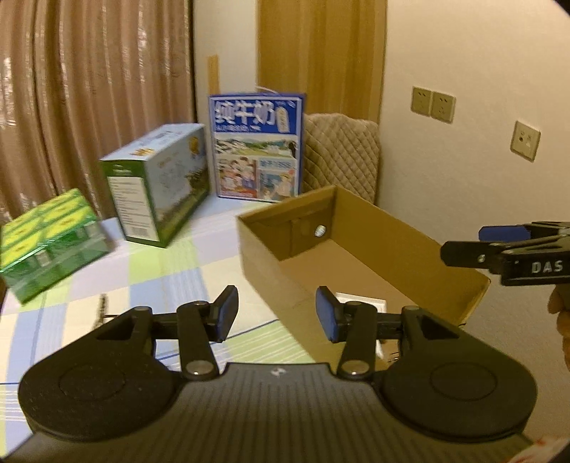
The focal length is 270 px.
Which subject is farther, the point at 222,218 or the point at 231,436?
the point at 222,218

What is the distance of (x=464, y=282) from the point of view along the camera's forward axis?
12.33 inches

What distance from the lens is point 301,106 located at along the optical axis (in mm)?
546

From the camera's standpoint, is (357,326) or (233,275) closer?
(357,326)

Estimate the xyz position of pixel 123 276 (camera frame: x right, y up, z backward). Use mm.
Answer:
(-308, -99, -460)

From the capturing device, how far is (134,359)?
57mm

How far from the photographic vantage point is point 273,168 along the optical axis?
643 millimetres

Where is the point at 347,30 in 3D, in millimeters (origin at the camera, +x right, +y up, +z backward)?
(221, 628, -658)

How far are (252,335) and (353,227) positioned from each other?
10.78 inches

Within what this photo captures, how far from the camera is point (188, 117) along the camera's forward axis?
1.322 meters

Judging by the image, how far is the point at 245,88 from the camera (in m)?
0.714

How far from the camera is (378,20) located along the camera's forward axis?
2.223 ft

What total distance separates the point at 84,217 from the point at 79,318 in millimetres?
218

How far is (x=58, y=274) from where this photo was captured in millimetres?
413

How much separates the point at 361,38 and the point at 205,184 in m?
0.702

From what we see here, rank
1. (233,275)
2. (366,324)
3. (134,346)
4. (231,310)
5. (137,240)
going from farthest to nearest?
(137,240) > (233,275) > (231,310) > (366,324) > (134,346)

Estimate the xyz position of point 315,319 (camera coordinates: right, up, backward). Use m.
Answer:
(0.041, -0.104, -0.285)

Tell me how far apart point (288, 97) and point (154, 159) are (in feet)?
1.025

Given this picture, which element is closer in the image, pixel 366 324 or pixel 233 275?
pixel 366 324

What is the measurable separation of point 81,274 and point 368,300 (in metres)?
0.573

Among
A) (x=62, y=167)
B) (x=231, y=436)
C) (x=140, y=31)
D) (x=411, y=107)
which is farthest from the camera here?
(x=62, y=167)

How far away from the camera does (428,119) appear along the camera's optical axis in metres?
0.732

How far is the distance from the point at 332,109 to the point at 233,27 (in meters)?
0.433
